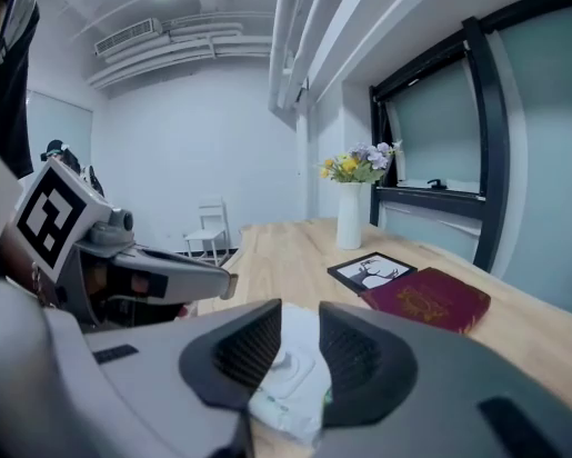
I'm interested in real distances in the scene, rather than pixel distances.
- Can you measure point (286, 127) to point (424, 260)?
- 7.2 feet
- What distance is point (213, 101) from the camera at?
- 5.9 feet
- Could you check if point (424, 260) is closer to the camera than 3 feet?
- yes
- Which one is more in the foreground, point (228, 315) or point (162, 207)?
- point (228, 315)
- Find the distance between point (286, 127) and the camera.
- 6.6 feet
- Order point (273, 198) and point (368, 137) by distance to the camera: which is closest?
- point (368, 137)
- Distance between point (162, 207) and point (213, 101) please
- 5.2 feet
